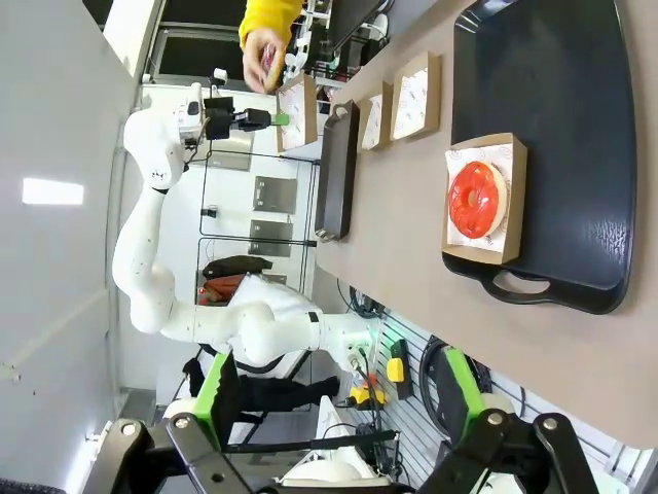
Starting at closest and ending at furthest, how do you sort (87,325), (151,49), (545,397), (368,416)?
1. (545,397)
2. (368,416)
3. (87,325)
4. (151,49)

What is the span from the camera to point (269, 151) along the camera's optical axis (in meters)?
4.32

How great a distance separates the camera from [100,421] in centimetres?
316.8

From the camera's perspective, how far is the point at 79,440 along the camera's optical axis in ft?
8.42

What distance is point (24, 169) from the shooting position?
1.75 metres

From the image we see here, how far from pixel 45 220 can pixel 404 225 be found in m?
2.65

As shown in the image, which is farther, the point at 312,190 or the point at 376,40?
the point at 312,190

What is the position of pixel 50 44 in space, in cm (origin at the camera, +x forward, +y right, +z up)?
(168.7, -186.0, 140.2)

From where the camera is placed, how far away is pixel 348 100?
1.05 metres

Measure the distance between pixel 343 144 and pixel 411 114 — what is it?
1.265ft

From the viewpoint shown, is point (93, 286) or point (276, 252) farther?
point (276, 252)

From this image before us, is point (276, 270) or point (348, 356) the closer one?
point (348, 356)

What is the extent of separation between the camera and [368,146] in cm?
84.2

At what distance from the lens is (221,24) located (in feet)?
13.28

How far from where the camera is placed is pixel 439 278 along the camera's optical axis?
0.56 m

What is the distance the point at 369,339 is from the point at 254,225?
3.43m

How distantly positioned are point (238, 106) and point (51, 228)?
2692 millimetres

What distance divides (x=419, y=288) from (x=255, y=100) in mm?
4251

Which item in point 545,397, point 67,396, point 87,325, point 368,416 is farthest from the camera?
point 87,325

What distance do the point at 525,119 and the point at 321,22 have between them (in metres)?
3.12

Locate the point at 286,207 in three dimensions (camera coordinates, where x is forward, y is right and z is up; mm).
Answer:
(4422, -520, 570)

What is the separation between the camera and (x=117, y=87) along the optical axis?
10.440 ft

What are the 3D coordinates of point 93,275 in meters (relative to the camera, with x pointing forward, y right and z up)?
(3.181, -2.343, -0.199)
